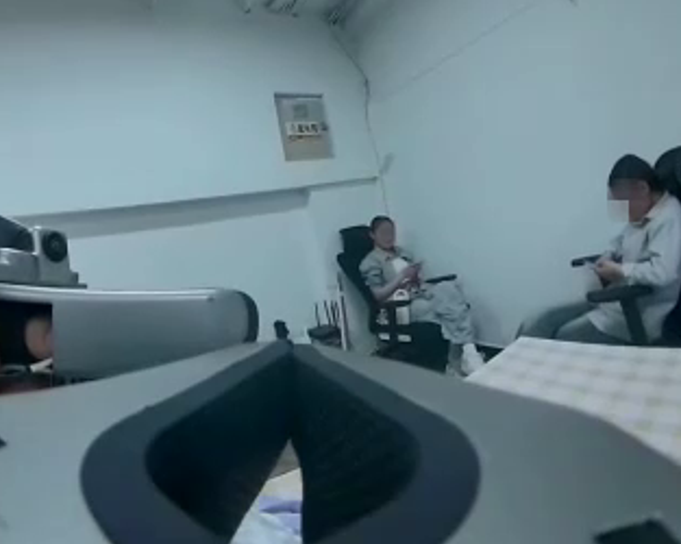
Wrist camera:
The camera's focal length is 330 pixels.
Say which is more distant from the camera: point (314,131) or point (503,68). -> Point (314,131).
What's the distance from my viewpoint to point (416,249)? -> The depth is 2.29 meters.
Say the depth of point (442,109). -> Roughly 1.77 meters from the viewpoint.
